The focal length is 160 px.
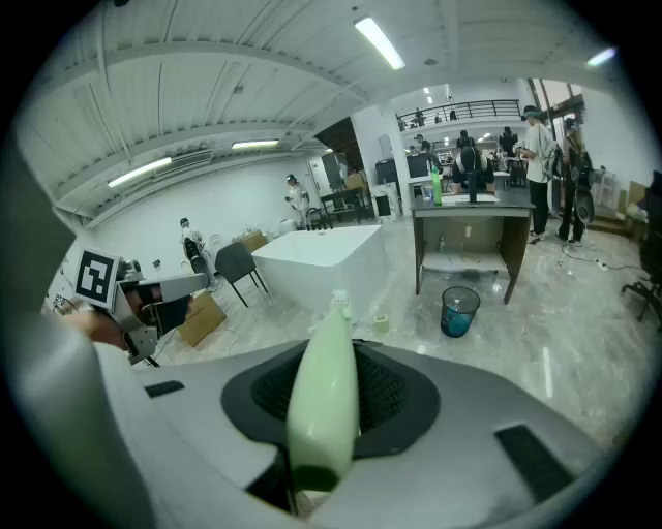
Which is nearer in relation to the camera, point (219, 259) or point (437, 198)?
point (437, 198)

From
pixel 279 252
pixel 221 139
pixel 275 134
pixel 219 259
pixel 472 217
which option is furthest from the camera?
pixel 275 134

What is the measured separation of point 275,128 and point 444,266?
4.032 metres

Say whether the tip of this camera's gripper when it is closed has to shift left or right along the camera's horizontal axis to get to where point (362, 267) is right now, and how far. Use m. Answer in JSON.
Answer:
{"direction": "right", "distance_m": 0.241}

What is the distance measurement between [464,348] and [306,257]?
188.5cm

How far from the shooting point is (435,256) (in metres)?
1.290

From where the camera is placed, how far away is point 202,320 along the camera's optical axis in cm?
151.5

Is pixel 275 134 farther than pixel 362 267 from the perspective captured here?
Yes

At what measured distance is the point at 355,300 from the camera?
3.792ft

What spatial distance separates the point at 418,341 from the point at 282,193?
5.189 metres

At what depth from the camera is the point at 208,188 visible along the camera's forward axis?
10.245 ft

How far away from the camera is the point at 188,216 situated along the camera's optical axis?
2880 millimetres

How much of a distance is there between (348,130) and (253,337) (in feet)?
16.779

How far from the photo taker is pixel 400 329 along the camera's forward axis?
1036 mm

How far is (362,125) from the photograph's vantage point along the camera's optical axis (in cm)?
324.7

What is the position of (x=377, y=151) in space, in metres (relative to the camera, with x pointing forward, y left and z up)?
(3.846, -1.298, 3.205)

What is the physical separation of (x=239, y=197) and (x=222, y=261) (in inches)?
124.78

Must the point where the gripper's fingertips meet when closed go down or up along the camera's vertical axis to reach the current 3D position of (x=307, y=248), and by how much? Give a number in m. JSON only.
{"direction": "up", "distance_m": 0.239}

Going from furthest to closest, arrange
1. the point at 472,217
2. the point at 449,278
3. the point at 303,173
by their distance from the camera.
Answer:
the point at 303,173 → the point at 449,278 → the point at 472,217

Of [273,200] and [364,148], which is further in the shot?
[273,200]

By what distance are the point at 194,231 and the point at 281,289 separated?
272.4cm

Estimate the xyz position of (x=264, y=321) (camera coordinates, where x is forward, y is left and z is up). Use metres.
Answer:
(1.538, 0.723, -0.635)

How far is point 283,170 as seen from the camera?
4.638 m

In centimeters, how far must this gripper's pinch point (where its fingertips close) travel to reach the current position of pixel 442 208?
106.6

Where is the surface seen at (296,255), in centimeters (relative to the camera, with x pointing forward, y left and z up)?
(214.6, 49.6, 9.7)

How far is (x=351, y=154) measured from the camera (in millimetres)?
4412

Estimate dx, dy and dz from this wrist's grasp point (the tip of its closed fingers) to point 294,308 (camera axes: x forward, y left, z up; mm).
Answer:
(1507, 396, -439)
